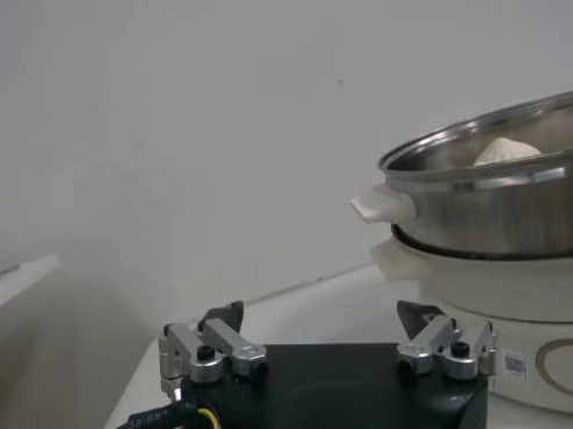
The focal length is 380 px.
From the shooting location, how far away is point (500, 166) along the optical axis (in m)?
0.25

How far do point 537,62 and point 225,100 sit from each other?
52.6 cm

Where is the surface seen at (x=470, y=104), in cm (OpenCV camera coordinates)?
(31.4, -18.7, 64.0)

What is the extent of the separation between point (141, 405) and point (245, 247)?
28.5cm

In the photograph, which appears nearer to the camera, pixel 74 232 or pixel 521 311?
pixel 521 311

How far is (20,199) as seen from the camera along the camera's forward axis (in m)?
0.63

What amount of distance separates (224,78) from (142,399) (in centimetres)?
48.0

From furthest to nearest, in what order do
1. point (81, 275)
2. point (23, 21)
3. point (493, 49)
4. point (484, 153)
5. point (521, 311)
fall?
point (81, 275), point (493, 49), point (23, 21), point (484, 153), point (521, 311)

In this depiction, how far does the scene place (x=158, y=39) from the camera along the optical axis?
594 mm

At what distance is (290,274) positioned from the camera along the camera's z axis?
0.70m

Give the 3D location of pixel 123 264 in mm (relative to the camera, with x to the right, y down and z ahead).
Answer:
(-282, 86, 670)

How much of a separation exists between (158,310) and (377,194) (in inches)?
19.85

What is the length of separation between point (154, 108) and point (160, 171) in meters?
0.10

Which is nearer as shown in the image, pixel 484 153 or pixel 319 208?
pixel 484 153

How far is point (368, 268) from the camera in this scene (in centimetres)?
67.9

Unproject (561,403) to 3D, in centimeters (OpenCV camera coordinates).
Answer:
(20.4, 14.0, 27.2)

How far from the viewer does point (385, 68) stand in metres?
0.62

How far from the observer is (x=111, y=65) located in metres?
0.60

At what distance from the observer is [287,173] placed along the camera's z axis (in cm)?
65.2

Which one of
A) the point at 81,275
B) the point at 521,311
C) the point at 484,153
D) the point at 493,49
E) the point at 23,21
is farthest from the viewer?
the point at 81,275

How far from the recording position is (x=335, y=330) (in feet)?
1.74

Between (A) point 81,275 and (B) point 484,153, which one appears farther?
(A) point 81,275

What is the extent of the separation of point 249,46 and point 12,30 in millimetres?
346
